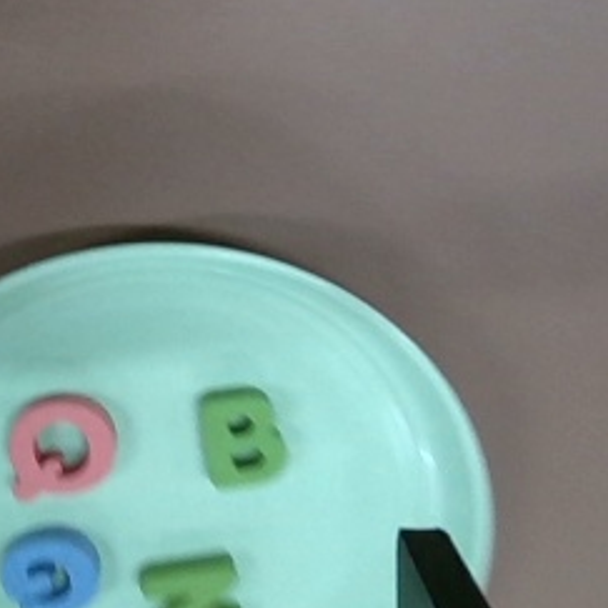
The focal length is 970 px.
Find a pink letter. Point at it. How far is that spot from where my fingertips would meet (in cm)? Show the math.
Where the fingertips would meet: at (112, 549), depth ≈ 16.4 cm
Pink letter: at (38, 469), depth ≈ 29.6 cm
Ahead = object depth − fingertip depth = 29.6 − 16.4 = 13.2 cm
Right of the fingertips ≈ -3.1 cm
Down from the fingertips ≈ 2.3 cm
Distance = √(ahead² + right² + down²) = √(13.2² + (-3.1)² + 2.3²) = 13.8 cm
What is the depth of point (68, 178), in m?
0.281
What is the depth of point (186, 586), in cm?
31.0
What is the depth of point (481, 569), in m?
0.288
